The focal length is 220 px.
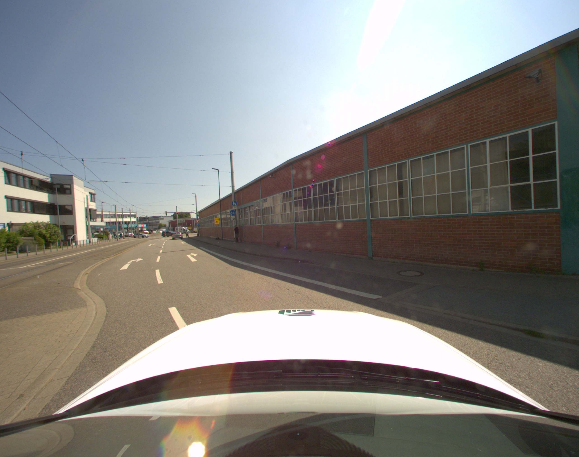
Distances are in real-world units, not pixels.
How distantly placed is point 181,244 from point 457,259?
27792 millimetres

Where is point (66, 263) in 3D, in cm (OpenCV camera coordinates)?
(-1290, 199, 1296)

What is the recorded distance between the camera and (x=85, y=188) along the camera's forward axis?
45814 mm

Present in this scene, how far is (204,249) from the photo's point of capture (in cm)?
1875

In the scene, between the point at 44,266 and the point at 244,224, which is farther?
the point at 244,224

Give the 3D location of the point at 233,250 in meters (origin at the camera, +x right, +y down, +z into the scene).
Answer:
(-4.08, 1.57, 16.10)

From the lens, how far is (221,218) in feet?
95.3

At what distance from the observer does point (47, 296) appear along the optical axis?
598 cm

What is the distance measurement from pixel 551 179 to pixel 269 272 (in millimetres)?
7790

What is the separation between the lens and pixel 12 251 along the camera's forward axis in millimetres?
24018

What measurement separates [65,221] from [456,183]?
53283 millimetres

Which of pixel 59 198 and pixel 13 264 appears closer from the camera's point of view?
pixel 13 264

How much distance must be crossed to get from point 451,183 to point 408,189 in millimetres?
1239

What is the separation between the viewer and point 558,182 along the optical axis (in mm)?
4871

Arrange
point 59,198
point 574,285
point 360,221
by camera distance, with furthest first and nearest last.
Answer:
point 59,198, point 360,221, point 574,285

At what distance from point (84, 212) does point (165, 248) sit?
35.2 m

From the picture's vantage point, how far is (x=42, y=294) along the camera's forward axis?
6088mm

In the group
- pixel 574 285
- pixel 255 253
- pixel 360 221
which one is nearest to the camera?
pixel 574 285

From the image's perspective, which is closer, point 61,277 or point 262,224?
point 61,277

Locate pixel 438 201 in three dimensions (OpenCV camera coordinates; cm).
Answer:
(489, -89, 711)

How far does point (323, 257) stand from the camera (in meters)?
9.95

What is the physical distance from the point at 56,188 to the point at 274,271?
162ft

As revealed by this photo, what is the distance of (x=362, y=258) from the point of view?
9.22 meters
